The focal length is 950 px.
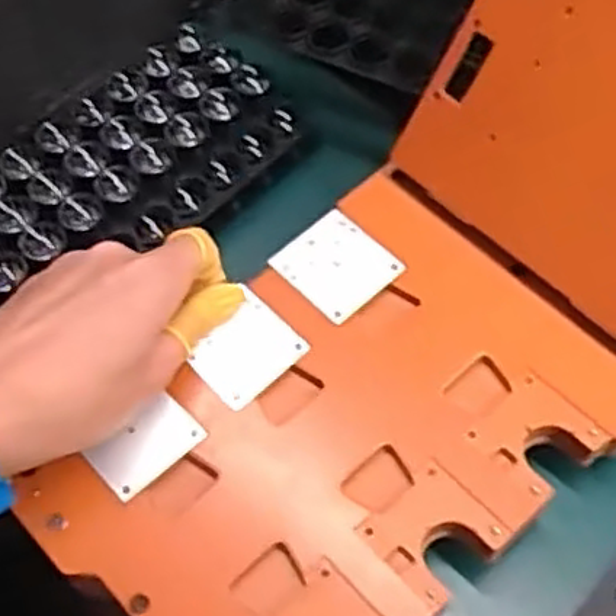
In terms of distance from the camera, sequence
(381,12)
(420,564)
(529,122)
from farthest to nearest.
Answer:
(381,12)
(529,122)
(420,564)

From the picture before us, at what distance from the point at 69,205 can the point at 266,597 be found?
212mm

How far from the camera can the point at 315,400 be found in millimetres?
408

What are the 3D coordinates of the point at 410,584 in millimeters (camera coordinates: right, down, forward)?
(40, 107, 368)

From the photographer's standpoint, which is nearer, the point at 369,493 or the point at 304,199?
the point at 369,493

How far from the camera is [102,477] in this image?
38.9 cm

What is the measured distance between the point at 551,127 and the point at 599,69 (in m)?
0.03

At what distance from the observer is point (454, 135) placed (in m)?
0.43

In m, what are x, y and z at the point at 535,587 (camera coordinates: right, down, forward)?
(0.094, 0.116, 0.395)

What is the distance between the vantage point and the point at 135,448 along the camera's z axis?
39.4 cm

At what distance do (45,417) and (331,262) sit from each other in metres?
0.15

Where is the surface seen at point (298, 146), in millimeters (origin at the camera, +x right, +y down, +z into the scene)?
(-5, -86, 506)

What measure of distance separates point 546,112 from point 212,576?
237 mm

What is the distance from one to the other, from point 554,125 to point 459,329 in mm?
96

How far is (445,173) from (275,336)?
0.11 metres

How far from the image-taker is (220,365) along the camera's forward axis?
16.31 inches

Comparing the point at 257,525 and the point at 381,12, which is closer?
the point at 257,525

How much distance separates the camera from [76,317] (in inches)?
14.57

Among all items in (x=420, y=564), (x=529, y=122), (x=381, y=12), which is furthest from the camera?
(x=381, y=12)

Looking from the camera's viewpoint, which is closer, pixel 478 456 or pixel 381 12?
pixel 478 456

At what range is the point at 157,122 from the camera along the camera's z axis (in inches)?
19.31

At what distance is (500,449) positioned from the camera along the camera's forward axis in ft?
1.29

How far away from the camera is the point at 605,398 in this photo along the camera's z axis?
1.317 feet
